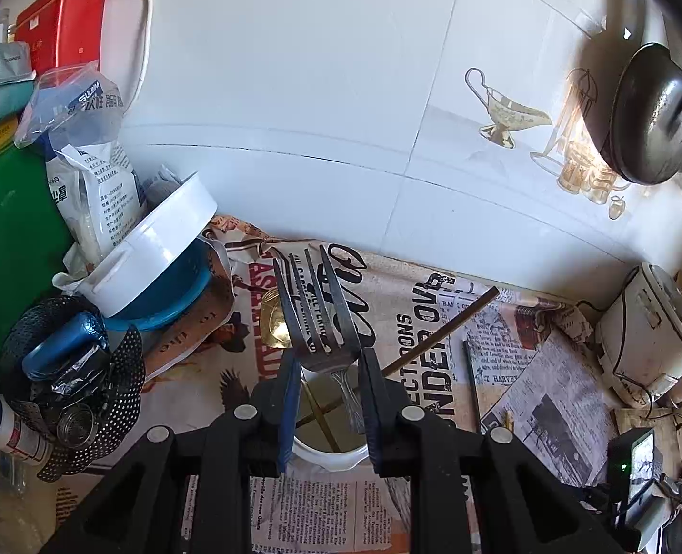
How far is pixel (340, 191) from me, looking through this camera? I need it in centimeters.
Roughly 35.2 cm.
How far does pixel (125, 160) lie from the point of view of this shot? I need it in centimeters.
It's 24.4 cm away.
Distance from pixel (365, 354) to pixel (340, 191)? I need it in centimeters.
Just about 27.6 cm.
